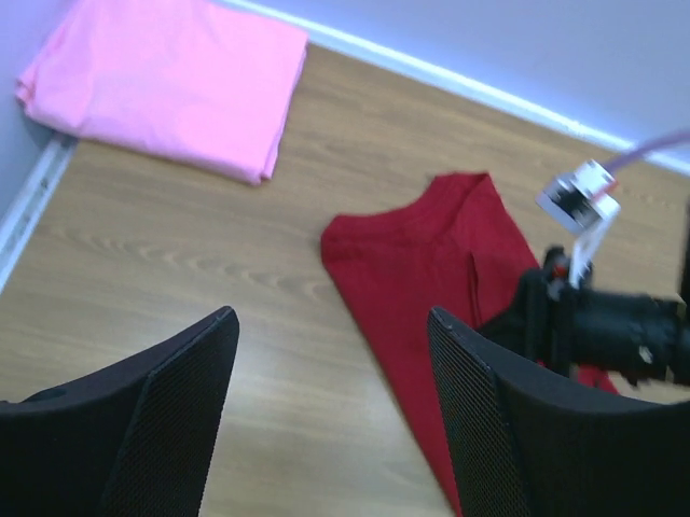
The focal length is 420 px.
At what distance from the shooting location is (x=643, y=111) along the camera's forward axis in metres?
0.559

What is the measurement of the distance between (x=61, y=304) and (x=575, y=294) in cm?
40.6

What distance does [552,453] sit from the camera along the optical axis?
61 mm

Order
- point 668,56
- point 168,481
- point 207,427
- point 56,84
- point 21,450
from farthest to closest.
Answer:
point 668,56 → point 56,84 → point 207,427 → point 168,481 → point 21,450

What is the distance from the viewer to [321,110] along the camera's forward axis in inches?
19.32

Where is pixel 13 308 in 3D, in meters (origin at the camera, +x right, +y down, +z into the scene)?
(-0.279, 0.037, 0.348)

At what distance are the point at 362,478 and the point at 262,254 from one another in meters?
0.226

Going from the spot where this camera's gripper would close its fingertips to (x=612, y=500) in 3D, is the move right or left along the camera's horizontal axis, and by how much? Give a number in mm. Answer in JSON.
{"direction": "right", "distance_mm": 40}

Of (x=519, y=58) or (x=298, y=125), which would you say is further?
(x=519, y=58)

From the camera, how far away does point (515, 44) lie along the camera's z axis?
1.656ft

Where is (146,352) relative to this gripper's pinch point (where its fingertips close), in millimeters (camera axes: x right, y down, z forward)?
(-42, 3, -48)

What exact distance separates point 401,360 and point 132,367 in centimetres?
34.1

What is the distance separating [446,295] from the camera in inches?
17.56

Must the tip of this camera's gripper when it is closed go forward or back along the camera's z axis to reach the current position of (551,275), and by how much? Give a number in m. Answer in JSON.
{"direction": "forward", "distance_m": 0.145}

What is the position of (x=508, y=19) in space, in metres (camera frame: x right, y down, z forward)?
(0.184, -0.280, 0.479)

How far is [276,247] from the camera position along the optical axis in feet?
1.384

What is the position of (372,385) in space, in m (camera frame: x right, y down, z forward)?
(0.023, 0.115, 0.399)

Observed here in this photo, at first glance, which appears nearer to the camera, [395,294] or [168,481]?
[168,481]

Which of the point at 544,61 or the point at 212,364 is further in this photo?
the point at 544,61

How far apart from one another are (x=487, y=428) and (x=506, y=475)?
0.011 meters

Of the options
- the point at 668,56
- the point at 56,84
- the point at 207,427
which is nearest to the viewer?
the point at 207,427

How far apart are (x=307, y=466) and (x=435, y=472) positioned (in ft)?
0.388

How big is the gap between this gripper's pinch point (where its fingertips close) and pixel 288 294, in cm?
26.5

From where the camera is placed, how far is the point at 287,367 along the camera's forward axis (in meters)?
0.386

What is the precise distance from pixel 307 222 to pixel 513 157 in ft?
0.947

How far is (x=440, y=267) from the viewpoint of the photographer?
0.451 meters

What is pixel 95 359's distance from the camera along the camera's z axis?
350 millimetres
